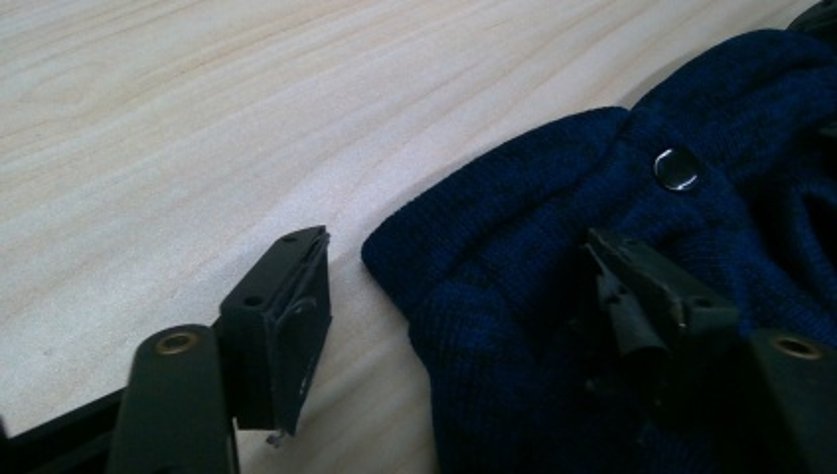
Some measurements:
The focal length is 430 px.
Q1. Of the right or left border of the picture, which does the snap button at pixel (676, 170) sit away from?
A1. left

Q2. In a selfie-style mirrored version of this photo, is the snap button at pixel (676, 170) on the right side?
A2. no

